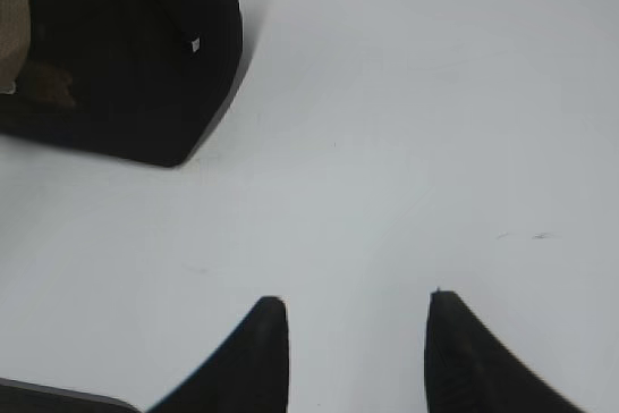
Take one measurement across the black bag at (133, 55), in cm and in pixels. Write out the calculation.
Real size ≈ 16.5 cm
Edge pixels: (31, 35), (242, 77)
Size in pixels = √((242 - 31)² + (77 - 35)²) = 215 px
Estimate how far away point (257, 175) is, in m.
0.422
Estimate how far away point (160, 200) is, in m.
0.405
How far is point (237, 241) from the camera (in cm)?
38.8
